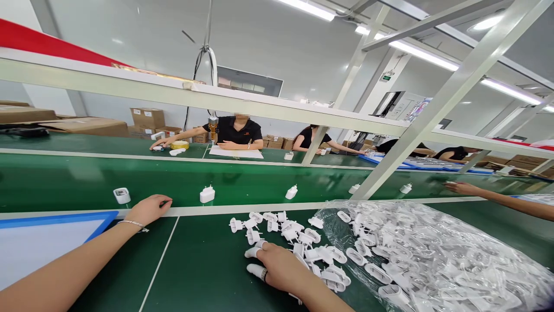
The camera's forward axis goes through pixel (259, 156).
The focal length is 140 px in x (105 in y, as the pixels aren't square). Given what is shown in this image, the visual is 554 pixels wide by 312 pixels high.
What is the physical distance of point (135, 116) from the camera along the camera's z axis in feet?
10.440

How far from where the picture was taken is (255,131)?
4.189ft

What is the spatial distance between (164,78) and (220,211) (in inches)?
18.73

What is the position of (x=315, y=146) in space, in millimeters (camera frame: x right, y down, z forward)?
(366, -89, 905)

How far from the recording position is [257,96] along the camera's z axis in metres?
0.296

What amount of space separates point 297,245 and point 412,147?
0.549 metres

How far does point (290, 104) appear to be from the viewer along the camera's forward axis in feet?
1.023

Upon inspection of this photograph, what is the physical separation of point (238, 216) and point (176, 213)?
186 millimetres

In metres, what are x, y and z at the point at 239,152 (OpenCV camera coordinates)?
(-0.153, -0.043, 1.032)

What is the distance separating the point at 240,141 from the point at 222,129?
0.755 ft

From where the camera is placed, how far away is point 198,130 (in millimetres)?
1188

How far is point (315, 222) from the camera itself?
44.6 centimetres

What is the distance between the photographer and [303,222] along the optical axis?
47.8 cm

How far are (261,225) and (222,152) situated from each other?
0.706 metres

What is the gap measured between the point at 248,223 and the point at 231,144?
31.74 inches

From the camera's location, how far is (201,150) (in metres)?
1.006

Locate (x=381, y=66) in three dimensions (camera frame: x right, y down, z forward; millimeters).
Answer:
(3116, -3046, 3514)

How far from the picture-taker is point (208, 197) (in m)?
0.485
